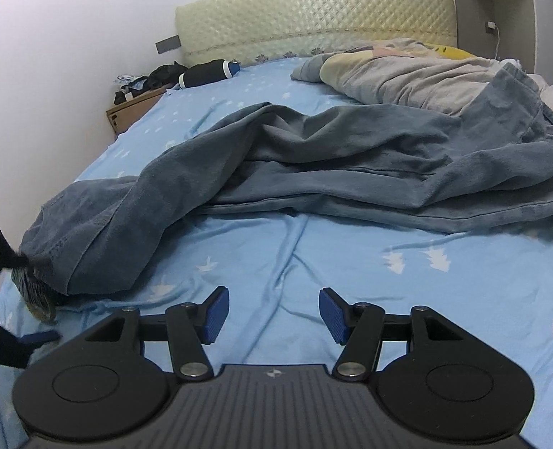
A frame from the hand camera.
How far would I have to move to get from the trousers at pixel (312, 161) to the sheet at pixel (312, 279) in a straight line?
168 mm.
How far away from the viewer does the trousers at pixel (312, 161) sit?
342 mm.
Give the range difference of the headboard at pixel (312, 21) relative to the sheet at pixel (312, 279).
944 mm.
